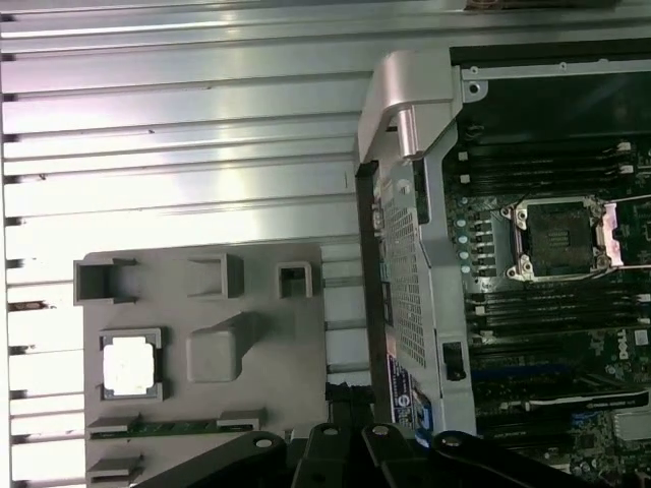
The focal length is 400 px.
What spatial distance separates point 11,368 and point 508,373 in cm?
44.7

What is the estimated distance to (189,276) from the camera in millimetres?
366

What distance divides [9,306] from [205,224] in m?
0.197

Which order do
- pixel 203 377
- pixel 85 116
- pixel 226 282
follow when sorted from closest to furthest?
pixel 203 377
pixel 226 282
pixel 85 116

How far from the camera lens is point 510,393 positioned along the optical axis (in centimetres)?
29.7

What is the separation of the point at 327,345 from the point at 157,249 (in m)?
0.180

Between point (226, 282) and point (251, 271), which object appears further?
point (251, 271)

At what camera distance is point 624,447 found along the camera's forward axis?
0.356 metres

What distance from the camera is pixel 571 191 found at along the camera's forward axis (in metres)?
0.368

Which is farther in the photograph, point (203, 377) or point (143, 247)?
point (143, 247)

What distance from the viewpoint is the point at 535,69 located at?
0.721 ft

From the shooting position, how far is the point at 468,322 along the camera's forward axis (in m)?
0.358

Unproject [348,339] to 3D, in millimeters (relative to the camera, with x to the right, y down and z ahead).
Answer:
(21, 84, 373)

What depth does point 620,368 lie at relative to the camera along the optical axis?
1.183 ft

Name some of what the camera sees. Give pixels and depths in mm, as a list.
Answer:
- cpu (129,364): 346 mm

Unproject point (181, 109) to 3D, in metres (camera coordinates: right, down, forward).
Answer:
(-0.138, -0.134, 0.384)

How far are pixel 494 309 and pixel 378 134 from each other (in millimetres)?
198

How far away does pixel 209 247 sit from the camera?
37.3 cm
